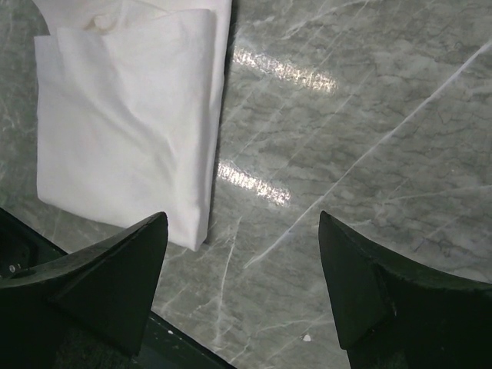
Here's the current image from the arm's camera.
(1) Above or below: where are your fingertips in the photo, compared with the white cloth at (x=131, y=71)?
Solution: below
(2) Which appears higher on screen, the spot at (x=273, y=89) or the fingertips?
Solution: the spot at (x=273, y=89)
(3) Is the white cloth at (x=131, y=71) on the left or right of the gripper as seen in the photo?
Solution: left
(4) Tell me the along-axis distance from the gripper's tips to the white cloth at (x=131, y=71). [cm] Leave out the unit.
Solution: 17
